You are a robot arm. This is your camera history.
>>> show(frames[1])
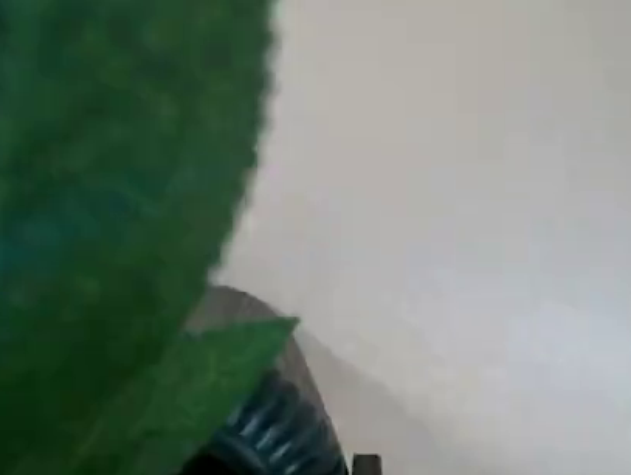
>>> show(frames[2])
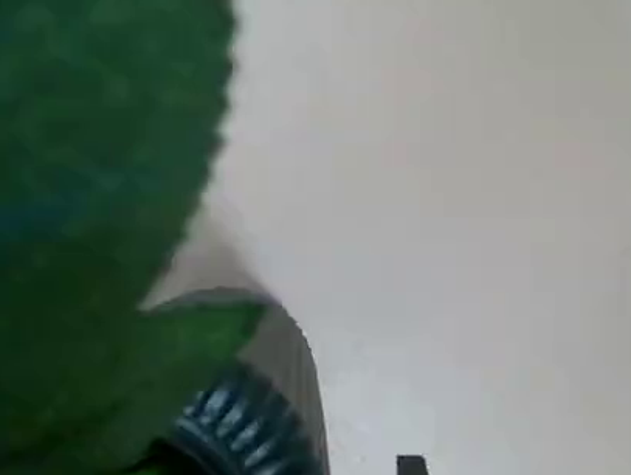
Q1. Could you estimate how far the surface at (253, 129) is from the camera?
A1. 0.331 metres.

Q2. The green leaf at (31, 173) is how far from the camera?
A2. 0.267 metres.

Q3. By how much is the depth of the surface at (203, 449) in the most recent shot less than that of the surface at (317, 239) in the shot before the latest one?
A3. 0.196 metres.

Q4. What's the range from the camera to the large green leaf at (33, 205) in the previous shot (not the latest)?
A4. 0.161 metres.

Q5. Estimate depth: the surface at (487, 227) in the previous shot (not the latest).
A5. 0.331 metres.

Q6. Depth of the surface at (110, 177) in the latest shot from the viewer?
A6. 0.295 metres.

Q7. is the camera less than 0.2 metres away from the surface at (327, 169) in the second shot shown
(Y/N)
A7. N.

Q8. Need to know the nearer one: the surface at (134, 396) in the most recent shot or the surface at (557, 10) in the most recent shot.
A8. The surface at (134, 396) in the most recent shot.

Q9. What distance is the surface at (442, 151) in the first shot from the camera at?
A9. 0.334 metres.

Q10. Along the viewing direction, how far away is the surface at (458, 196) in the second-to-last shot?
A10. 0.332 metres.

